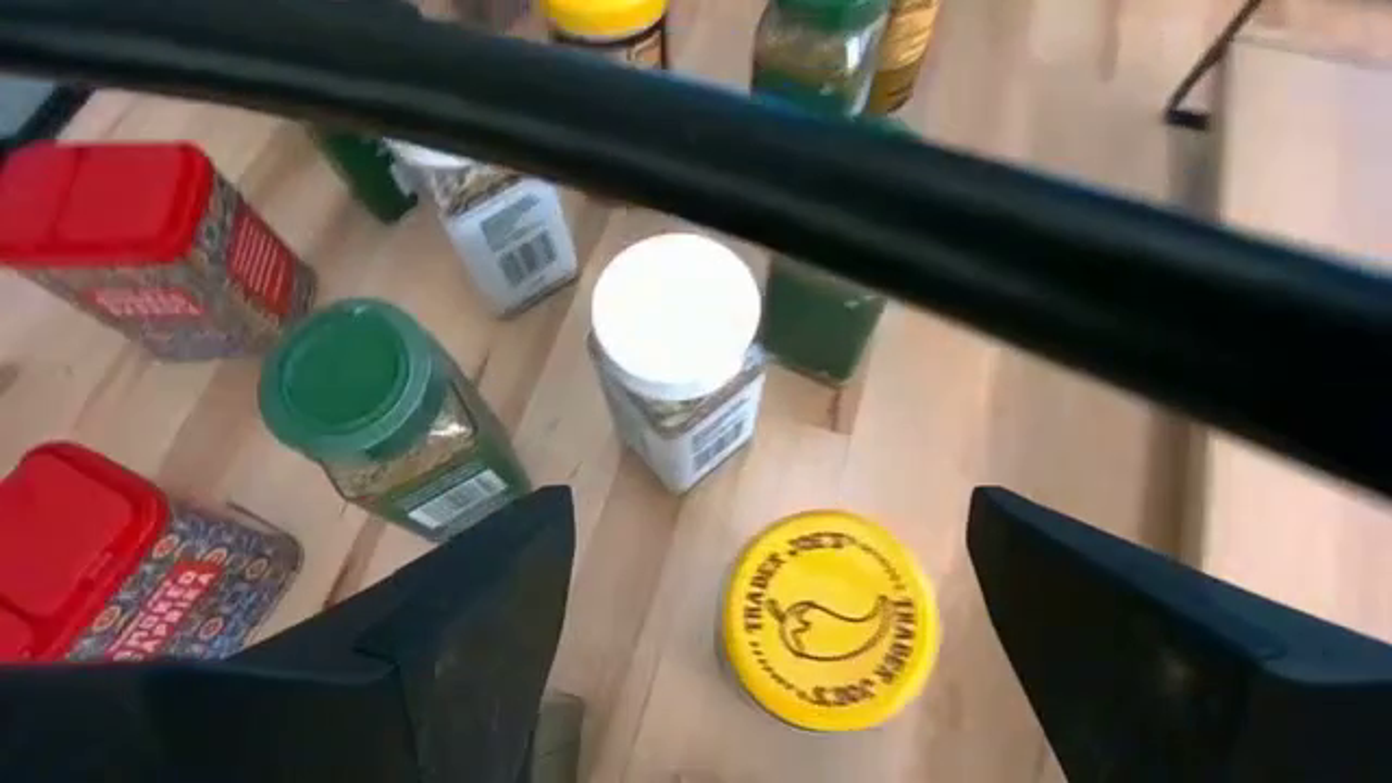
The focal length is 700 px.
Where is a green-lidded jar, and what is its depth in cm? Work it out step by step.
Position in the image: (375, 405)
Endpoints: (336, 485), (456, 365)
Apparent span = sqrt((456 - 336)^2 + (485 - 365)^2) = 170 px
True span ≈ 4.5 cm
Depth = focal length * true span / apparent span = 700 * 4.5 / 170 = 18.5 cm
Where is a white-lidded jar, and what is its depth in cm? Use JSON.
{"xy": [675, 312], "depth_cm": 18.6}
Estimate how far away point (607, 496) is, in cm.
27.9
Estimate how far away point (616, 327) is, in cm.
18.5
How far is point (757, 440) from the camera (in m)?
0.287
